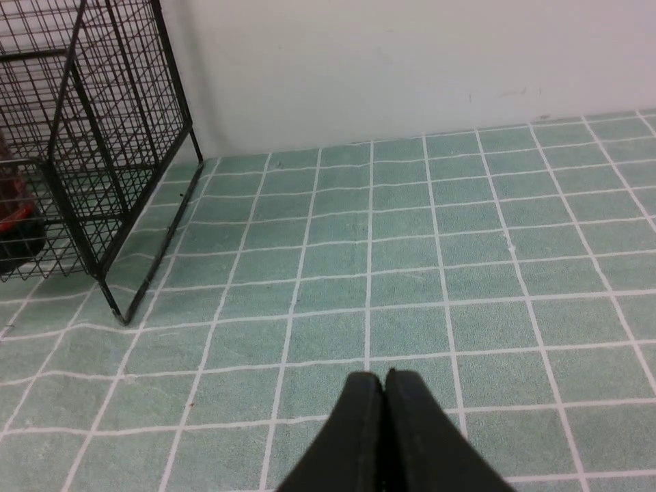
<question>Quick one: depth of the spot at pixel (631, 348)? Tell me briefly.</question>
<answer>Looks like 12.8in.</answer>
<question>What's the straight distance from the spot at pixel (510, 40) over to the spot at pixel (25, 229)? Tell me briefly.</question>
<answer>Close to 15.9in.</answer>
<question>Looking at this photo, what's the depth of the spot at pixel (606, 312)? Tell me briefly.</question>
<answer>Maybe 13.8in.</answer>
